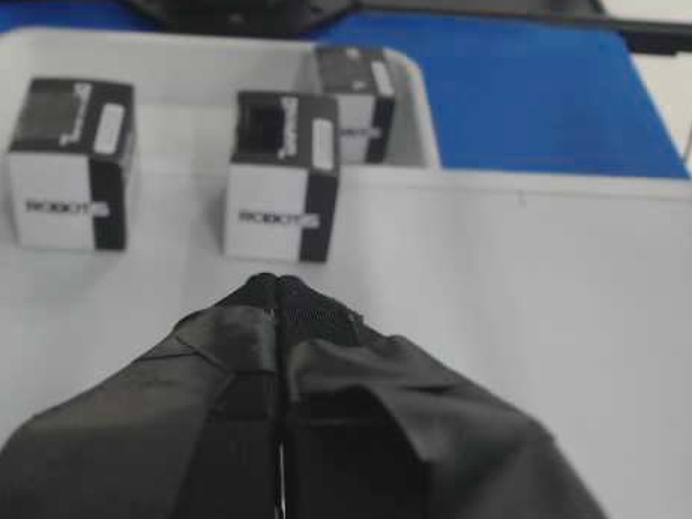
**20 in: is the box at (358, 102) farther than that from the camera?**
yes

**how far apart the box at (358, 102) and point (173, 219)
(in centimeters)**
18.6 cm

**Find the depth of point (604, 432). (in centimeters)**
39.8 cm

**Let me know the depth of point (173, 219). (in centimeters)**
46.0 cm

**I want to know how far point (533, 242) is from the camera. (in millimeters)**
480 mm

